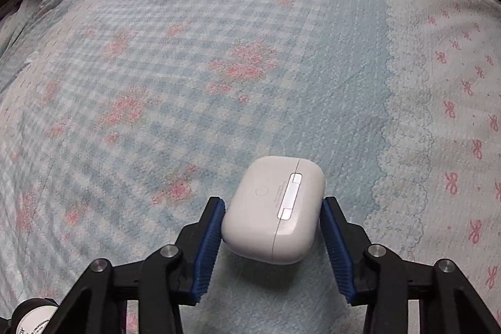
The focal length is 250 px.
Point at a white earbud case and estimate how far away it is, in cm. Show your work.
Position in the image: (271, 217)
Endpoints: (232, 198), (318, 218)
Apparent size = √((318 - 232)² + (218 - 198)²) = 88 px
Physical size ≈ 3.9 cm
Depth = focal length · physical size / apparent size = 250 · 3.9 / 88 = 11.1 cm
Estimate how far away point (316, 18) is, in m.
0.209
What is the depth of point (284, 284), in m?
0.118
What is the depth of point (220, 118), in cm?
16.7
